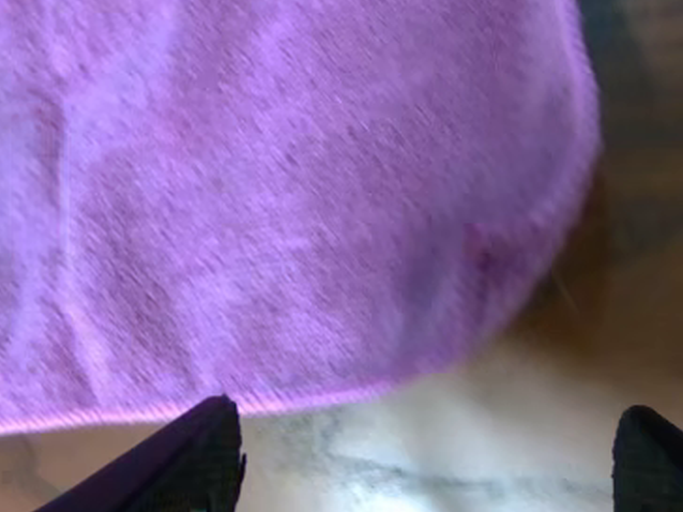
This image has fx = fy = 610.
Operator: For alignment with the lilac cloth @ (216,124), what lateral step should the arm take?
[A] 0.05 meters left
[B] 0.05 meters right
Robot: [A] 0.05 meters left
Operator: How far ahead of your fingertips is the lilac cloth, counting only the way the gripper faces?
[A] 0.14 meters
[B] 0.08 meters
Robot: [B] 0.08 meters
